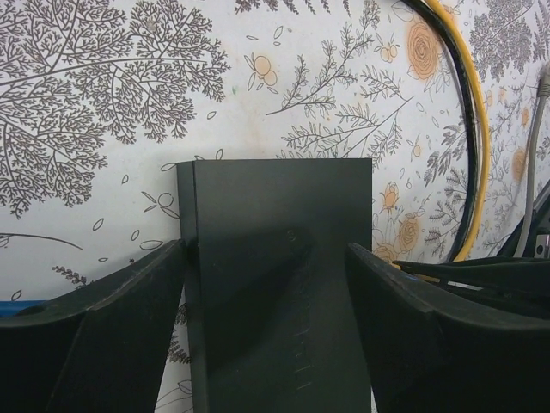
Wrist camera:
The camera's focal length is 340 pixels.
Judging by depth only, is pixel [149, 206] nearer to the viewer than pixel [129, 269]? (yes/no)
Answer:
no
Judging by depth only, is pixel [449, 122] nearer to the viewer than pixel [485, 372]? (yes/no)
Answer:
no
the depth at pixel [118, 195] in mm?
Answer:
140 mm
